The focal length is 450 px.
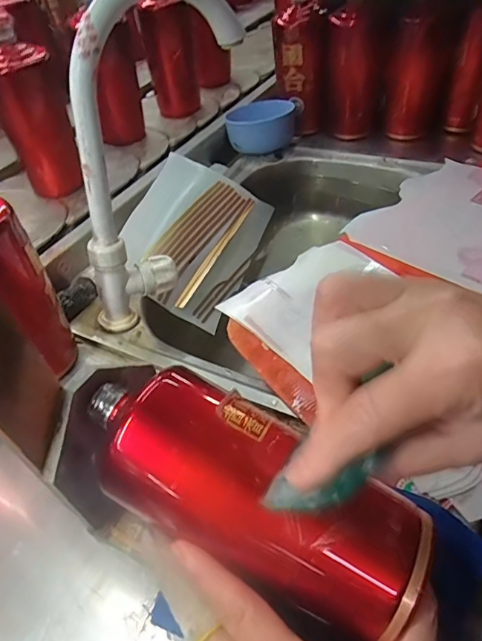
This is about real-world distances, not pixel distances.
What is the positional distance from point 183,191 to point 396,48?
0.347 meters

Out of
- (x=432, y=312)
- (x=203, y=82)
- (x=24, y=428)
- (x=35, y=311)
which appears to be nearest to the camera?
(x=432, y=312)

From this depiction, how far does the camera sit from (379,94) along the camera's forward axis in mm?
671

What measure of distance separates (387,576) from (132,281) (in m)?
0.334

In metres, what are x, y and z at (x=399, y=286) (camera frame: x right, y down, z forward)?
(0.066, -0.014, 0.188)

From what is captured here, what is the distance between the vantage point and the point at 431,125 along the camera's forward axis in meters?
0.710

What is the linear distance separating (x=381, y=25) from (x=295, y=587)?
25.60 inches

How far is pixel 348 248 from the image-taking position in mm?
518

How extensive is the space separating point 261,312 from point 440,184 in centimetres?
32.2

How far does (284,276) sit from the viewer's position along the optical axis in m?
0.501

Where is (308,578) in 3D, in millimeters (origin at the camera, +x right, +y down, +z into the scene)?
(33, 128, 224)

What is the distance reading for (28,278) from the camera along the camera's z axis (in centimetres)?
37.5

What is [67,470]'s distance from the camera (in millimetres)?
271

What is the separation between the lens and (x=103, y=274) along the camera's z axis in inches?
16.91

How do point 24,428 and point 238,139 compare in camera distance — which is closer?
point 24,428

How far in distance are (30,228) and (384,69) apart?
0.534 meters

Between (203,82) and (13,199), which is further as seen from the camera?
(203,82)

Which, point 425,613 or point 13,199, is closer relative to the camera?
point 425,613

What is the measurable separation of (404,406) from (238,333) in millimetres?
297

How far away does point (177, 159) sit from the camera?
2.092ft

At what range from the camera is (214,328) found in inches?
21.35

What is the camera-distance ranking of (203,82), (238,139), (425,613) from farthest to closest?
1. (203,82)
2. (238,139)
3. (425,613)

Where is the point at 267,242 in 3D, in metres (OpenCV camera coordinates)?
(0.042, -0.123, 0.713)
